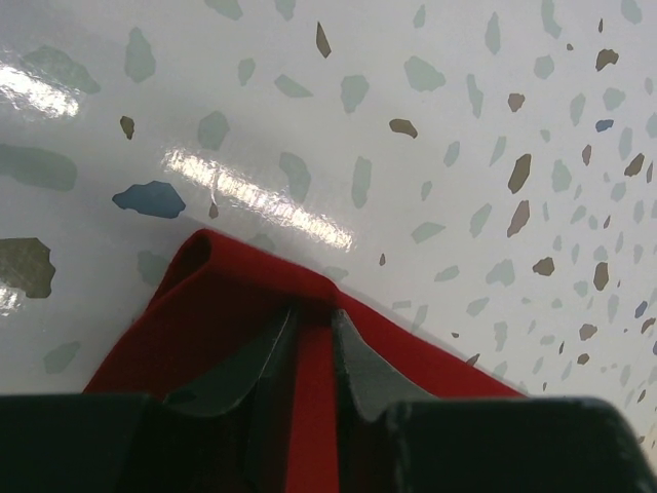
pixel [160, 27] z distance from camera (m) = 0.112
distance from camera to pixel [418, 127] (m) = 0.161
pixel [562, 299] to pixel [160, 27] dist (m) = 0.243
pixel [436, 325] camera range (m) = 0.193
